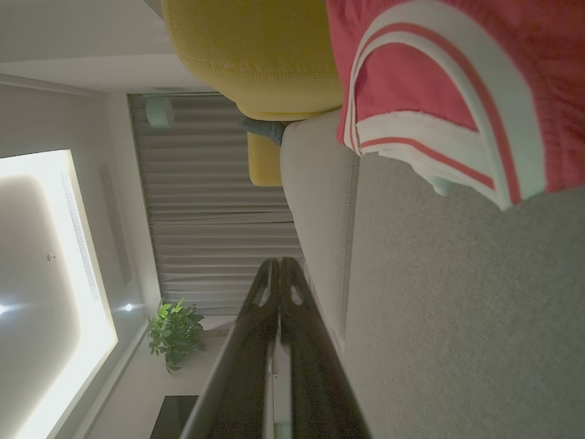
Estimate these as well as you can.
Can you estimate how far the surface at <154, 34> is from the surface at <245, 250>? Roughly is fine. 2.8 m
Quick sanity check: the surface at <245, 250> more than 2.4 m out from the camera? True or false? true
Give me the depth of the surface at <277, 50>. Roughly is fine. 0.5 m
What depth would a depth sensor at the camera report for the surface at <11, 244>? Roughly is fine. 2.1 m
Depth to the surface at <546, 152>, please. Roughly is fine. 0.1 m
